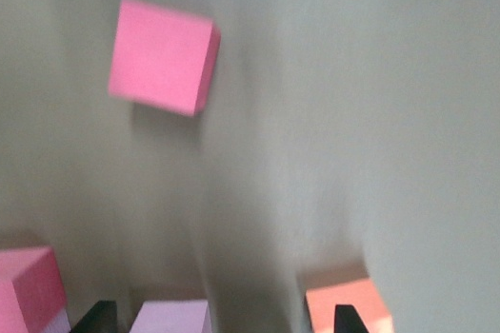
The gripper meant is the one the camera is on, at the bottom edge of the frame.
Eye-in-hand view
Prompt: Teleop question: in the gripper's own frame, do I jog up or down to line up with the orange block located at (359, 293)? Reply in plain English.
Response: Move down.

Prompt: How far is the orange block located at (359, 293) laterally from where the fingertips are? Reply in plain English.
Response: Estimate: 10.7cm to the right.

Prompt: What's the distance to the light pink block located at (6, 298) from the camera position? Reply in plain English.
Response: Approximately 28.9cm.

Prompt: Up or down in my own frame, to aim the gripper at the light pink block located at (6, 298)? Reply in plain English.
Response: Move the gripper down.

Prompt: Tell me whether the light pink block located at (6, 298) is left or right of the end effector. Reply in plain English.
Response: Left, judging by the image.

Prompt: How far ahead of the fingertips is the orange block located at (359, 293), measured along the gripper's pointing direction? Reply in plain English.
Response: The orange block located at (359, 293) is 15.9cm ahead.

